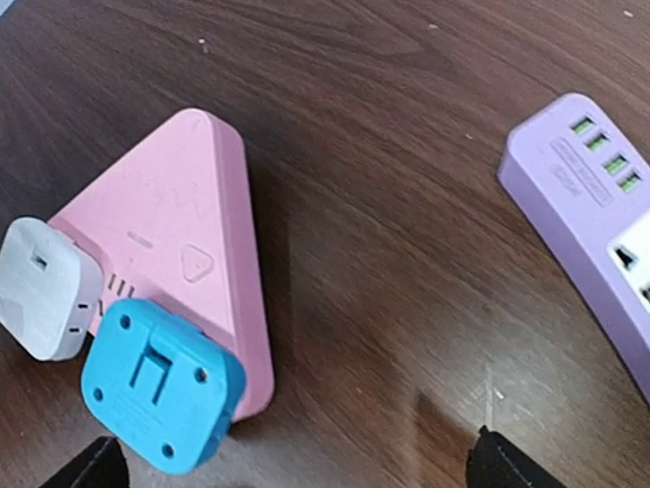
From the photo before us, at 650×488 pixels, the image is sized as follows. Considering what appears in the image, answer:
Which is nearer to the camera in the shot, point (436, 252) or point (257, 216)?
point (436, 252)

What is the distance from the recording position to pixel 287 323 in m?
0.214

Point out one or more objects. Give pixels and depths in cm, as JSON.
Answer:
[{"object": "purple power strip", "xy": [633, 259], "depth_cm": 15.9}]

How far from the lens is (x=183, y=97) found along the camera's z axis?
266 mm

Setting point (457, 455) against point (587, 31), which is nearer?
point (457, 455)

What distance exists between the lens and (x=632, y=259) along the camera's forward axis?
15.9 cm

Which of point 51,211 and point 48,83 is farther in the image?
point 48,83

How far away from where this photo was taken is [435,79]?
0.233 m

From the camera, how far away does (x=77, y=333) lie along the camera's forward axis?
19.6 cm

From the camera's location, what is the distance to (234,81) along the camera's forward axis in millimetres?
261

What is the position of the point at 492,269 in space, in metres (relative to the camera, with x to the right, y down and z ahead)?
(0.074, 0.012, 0.201)

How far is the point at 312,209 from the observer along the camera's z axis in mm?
227

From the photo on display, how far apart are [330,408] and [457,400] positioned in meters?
0.055

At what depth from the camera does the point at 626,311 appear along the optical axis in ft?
0.507

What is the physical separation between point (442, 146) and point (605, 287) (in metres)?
0.102

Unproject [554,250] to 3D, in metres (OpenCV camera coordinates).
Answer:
(0.101, 0.004, 0.192)

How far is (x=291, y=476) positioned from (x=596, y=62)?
0.845 ft

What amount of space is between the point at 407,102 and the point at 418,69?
0.022 m
